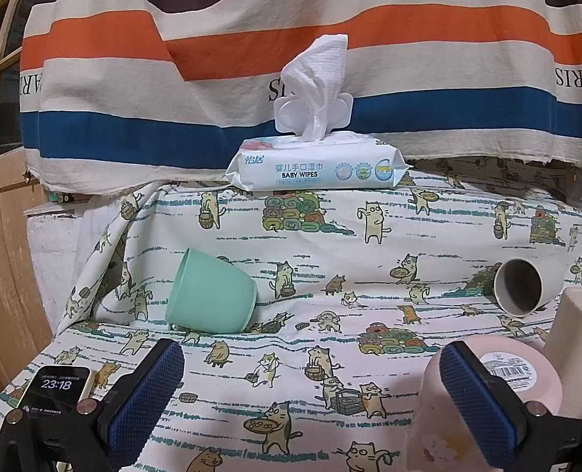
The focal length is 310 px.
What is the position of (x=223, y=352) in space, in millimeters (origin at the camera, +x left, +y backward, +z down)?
(71, -293, 119)

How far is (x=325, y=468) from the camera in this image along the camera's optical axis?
0.512 feet

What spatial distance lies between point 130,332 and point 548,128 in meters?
0.639

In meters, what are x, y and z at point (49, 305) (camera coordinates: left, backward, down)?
(0.423, -0.395, 0.112)

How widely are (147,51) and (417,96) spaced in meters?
0.371

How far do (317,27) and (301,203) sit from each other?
0.892 ft

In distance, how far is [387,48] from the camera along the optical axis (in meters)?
0.365

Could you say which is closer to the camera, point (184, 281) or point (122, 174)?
point (184, 281)

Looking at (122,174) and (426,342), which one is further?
(122,174)

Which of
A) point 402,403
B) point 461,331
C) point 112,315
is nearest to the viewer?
point 402,403

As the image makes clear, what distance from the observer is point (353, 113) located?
42.4 centimetres

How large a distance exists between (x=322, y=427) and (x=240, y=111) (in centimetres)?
39.6

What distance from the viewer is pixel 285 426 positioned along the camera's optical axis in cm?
19.7

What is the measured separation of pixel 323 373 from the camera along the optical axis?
257mm

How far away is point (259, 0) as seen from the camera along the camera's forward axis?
302mm

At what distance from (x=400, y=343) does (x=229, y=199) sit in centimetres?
26.0

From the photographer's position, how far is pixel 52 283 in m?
0.386

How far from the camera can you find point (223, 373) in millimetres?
261

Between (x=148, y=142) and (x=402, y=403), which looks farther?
(x=148, y=142)

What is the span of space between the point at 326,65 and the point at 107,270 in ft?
1.224

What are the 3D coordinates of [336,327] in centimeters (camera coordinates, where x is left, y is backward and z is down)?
(-5.2, -33.4, 10.5)

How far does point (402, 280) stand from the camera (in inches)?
14.87

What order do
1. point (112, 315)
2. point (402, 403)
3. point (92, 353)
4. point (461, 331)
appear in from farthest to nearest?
point (112, 315) > point (461, 331) > point (92, 353) > point (402, 403)
